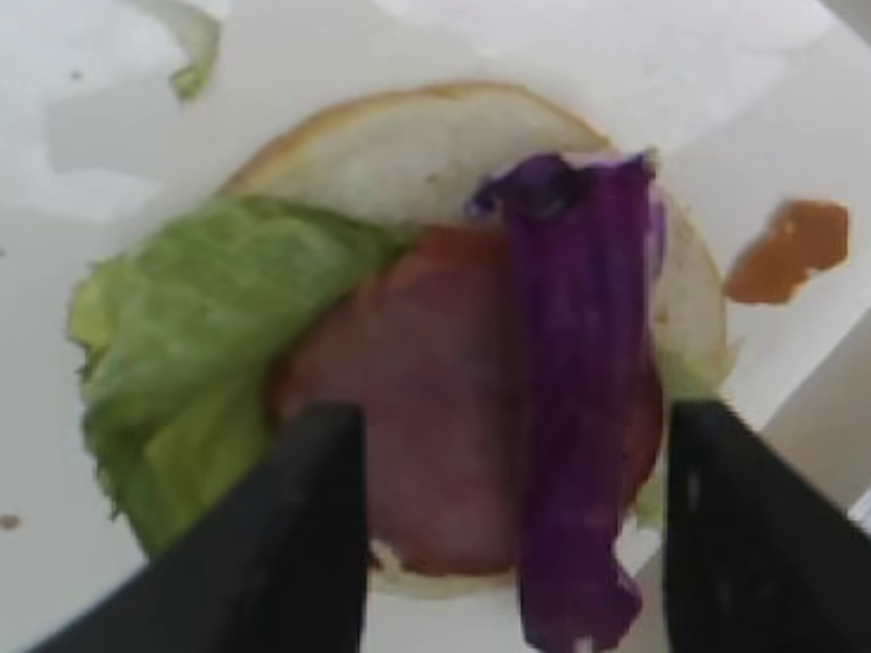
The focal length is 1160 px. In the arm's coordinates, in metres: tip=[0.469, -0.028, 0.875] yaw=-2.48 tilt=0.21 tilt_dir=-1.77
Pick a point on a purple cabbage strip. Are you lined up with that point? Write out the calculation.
Purple cabbage strip: at (585, 225)
Where the gripper would land: (458, 322)
Error right in the image ≈ 0.017 m
Error up in the image ≈ 0.016 m
Image right, in the arm's axes = (cos(yaw), sin(yaw)) = (cos(-2.48), sin(-2.48)) = (-0.789, -0.614)
Image up, in the arm's axes = (-sin(yaw), cos(yaw)) = (0.614, -0.789)
Move = error right × image right + error up × image up = 0.017 × (-0.789, -0.614) + 0.016 × (0.614, -0.789) = (-0.004, -0.023) m
New position = tip + move = (0.469, -0.028) + (-0.004, -0.023) = (0.465, -0.051) m
Distance to move = √((-0.004)² + (-0.023)²) = 0.023 m
Lined up (within 0.02 m)? 0.023 ≥ 0.02, so no
